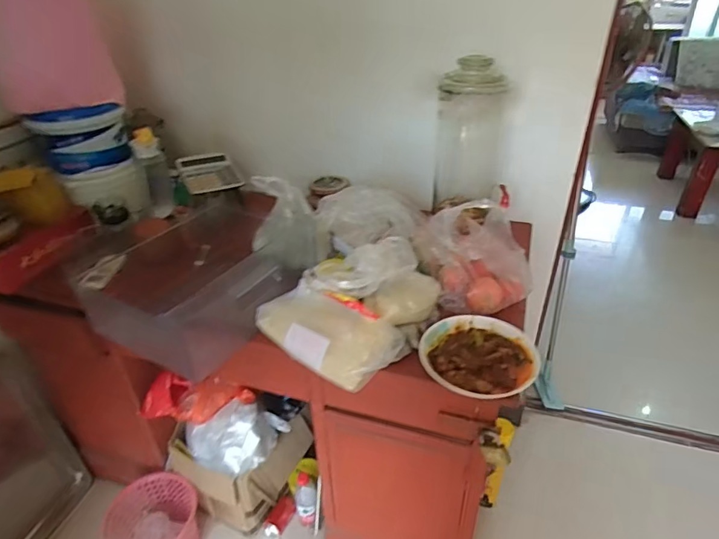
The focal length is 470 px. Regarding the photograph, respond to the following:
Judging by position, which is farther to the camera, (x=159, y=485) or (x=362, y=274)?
(x=159, y=485)

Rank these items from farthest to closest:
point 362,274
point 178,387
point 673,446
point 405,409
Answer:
point 673,446
point 178,387
point 405,409
point 362,274

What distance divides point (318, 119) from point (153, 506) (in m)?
1.341

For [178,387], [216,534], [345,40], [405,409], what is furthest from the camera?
[345,40]

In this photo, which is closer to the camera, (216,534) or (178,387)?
(178,387)

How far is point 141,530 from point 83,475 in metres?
0.406

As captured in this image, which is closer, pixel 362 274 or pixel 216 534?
pixel 362 274

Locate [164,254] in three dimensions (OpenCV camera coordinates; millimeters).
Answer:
(-520, -41, 1242)

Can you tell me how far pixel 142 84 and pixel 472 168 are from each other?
4.183 ft

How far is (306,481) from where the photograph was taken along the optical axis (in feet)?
4.446

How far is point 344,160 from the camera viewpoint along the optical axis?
5.507 ft

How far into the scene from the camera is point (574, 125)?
1206 mm

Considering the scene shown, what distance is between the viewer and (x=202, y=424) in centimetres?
126.1

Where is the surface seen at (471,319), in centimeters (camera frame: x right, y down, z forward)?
(21.9, 9.7, 90.7)

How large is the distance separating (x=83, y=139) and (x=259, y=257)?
0.804 meters

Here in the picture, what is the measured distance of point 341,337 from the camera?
827mm

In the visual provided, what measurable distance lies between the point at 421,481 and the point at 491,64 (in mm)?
954

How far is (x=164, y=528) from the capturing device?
4.391ft

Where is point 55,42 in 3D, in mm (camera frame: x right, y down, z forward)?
(-913, -683, 1404)

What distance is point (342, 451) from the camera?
3.605ft

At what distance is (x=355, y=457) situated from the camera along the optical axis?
1095 mm

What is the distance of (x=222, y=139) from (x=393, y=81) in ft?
2.411

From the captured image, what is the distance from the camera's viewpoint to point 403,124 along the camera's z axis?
1.560 meters
